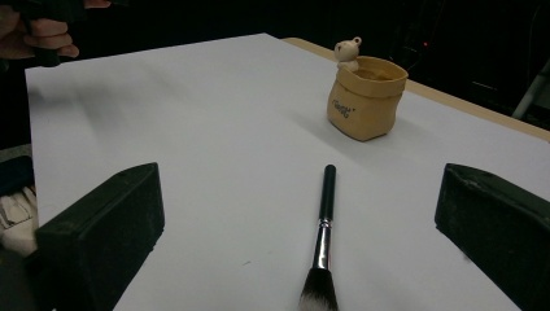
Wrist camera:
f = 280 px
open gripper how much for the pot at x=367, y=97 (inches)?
That'd be about 3.0 in.

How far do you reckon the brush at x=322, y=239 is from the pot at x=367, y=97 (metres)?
Best guess: 0.166 m.

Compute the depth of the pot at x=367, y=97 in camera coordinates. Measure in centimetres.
That's 30.2 cm.

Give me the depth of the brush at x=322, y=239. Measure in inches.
8.3 in from the camera.

